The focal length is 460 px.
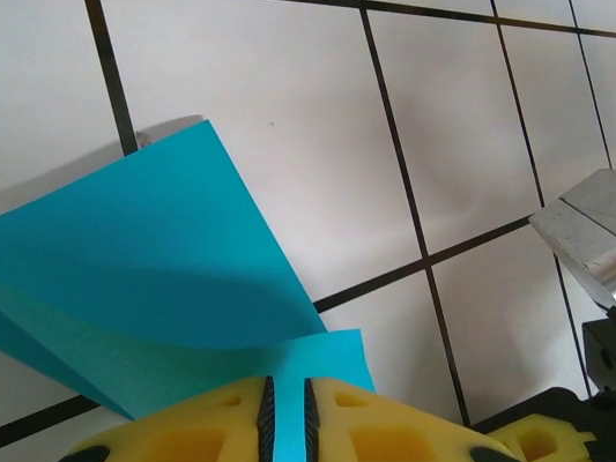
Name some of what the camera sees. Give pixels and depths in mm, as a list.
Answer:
- bright metal bracket [606,230]: 106 mm

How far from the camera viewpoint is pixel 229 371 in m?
0.118

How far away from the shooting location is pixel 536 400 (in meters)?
0.150

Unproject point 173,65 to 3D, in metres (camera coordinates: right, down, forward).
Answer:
(-0.036, -0.045, 0.121)

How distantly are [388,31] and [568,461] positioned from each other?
0.155m

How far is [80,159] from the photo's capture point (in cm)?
10.3

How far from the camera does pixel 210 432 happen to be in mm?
71

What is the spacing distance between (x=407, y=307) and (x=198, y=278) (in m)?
0.081

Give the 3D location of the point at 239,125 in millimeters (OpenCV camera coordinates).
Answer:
(-20, -31, 131)

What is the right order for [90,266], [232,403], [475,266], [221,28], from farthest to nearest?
1. [475,266]
2. [221,28]
3. [90,266]
4. [232,403]

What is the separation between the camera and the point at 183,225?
0.376 ft

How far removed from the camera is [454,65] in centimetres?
20.4

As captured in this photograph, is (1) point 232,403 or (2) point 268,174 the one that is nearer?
(1) point 232,403

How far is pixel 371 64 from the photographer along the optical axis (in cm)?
17.0

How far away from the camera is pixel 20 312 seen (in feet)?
0.297

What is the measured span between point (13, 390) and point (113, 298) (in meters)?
0.027

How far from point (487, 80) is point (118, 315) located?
196mm

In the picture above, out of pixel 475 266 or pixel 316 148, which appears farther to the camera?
pixel 475 266
